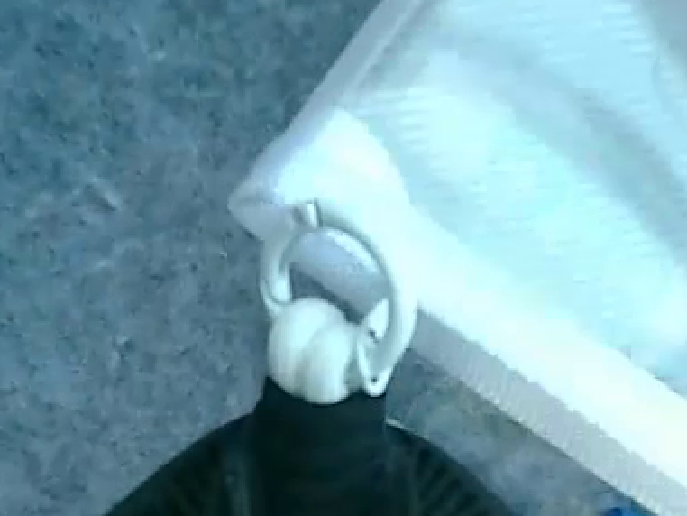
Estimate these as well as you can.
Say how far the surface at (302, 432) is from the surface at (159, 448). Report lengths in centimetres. My estimate is 9.6 cm.
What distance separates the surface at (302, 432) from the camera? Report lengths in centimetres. Around 10.8 cm.
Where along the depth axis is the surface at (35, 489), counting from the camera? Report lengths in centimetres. The camera is 19.3 cm from the surface at (35, 489).
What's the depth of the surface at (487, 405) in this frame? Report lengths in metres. The depth is 0.194 m.
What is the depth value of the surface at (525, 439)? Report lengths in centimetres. Close to 19.6 cm.
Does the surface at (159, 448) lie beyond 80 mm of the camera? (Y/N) Y.
